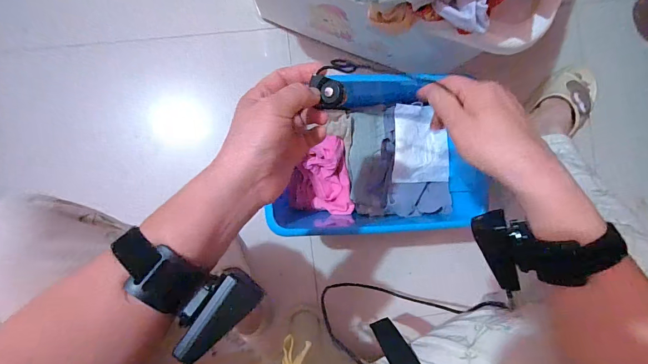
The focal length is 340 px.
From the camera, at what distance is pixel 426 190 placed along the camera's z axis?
0.57 meters

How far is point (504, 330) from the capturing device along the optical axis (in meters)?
0.34

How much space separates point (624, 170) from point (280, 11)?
814mm

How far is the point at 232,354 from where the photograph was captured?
35.3 centimetres

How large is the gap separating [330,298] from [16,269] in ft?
1.70

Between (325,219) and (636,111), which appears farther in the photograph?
(636,111)

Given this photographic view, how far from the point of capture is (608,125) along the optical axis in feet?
2.56

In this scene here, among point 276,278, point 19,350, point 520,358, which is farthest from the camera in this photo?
point 276,278

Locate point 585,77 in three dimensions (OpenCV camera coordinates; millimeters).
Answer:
(499, -200, 657)

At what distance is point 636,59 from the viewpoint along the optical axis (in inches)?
28.57

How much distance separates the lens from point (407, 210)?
54.5 centimetres

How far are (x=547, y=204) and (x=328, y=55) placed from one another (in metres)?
0.52

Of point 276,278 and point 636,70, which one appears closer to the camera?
point 276,278

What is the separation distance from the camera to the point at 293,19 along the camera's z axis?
60.9cm

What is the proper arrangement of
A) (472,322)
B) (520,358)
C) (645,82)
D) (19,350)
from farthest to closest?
(645,82) → (472,322) → (520,358) → (19,350)

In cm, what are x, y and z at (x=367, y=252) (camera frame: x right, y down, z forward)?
(8.7, 14.1, 68.4)

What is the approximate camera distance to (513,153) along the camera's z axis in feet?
0.90

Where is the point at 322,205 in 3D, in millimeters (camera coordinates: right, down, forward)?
(-3, 40, 601)

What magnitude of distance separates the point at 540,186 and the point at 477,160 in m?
0.05

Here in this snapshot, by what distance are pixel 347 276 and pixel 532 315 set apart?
387 millimetres

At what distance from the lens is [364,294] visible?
2.222ft

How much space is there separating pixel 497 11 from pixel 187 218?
0.41 m
